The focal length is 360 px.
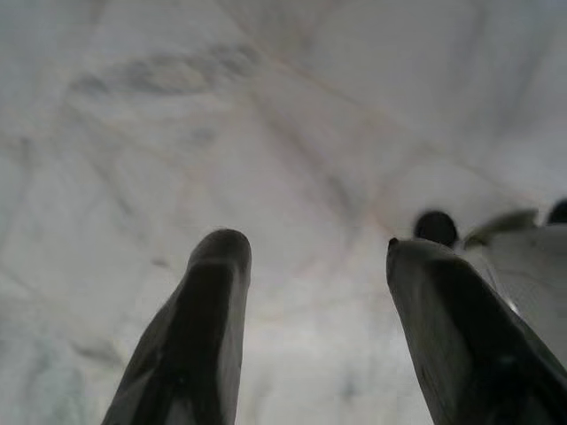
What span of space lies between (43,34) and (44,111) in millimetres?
186

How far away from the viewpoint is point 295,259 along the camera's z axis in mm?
661

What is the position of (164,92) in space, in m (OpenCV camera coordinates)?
(-0.244, -0.235, 0.713)

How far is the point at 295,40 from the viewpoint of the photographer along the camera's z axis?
63.6 centimetres

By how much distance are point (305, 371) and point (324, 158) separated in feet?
1.291

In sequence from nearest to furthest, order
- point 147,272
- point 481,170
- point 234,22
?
point 481,170, point 234,22, point 147,272

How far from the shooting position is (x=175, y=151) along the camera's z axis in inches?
27.42

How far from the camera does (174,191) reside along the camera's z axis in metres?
0.701

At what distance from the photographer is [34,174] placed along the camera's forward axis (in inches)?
33.27

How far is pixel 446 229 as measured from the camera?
604 millimetres

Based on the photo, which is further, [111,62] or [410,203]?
[111,62]

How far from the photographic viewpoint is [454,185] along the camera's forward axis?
601mm

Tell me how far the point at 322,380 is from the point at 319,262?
0.220 meters

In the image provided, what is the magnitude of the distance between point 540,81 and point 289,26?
419 mm

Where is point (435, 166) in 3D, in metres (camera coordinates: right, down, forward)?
(0.249, -0.074, 0.605)

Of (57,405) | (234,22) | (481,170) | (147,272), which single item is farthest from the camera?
(57,405)

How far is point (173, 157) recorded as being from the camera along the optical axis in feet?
2.294

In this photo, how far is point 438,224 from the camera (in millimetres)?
607

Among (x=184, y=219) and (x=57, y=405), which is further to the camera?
(x=57, y=405)

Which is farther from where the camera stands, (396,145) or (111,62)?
(111,62)

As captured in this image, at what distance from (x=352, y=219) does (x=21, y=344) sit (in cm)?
84.1

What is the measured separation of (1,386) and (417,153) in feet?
3.551

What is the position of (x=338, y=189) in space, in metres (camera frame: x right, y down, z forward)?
(0.092, -0.038, 0.641)
